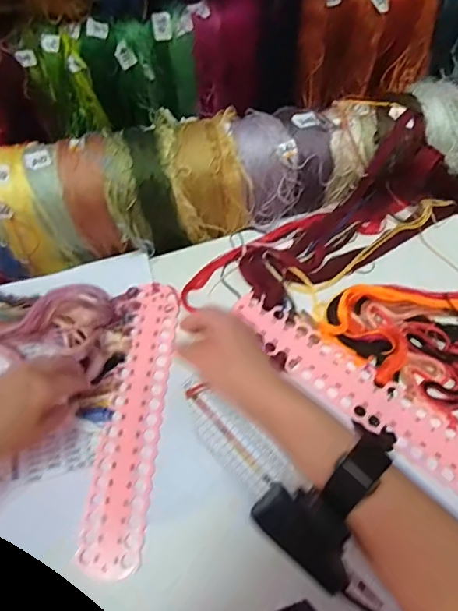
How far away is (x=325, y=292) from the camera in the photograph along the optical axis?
1.758ft

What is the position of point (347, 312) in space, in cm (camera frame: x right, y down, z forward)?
(13.0, 0.8, 51.2)

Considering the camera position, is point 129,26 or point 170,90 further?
point 170,90

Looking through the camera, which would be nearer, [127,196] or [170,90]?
[127,196]

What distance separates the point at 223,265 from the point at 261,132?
156 mm

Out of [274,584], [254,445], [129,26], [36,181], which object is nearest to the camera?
[274,584]

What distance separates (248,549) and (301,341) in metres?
0.207

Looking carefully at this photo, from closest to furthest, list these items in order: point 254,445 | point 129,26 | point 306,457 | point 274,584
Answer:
point 306,457
point 274,584
point 254,445
point 129,26

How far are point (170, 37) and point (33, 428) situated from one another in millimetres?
475

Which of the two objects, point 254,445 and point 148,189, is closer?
point 254,445

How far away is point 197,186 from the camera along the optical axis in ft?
1.715

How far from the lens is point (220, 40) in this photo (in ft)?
1.947

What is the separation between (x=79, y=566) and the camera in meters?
0.413

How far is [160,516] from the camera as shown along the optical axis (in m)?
0.434

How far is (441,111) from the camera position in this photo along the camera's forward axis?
52.8 centimetres

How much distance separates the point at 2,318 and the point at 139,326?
15.1 centimetres

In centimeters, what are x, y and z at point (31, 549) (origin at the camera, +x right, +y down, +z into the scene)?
(-17.7, 21.9, 42.0)

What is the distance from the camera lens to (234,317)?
1.260 ft

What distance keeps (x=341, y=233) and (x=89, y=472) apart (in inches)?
15.15

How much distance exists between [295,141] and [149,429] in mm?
347

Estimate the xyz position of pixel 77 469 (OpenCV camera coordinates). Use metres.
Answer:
(-0.147, 0.159, 0.454)

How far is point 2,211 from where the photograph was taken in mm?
502

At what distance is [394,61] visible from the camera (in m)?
0.637
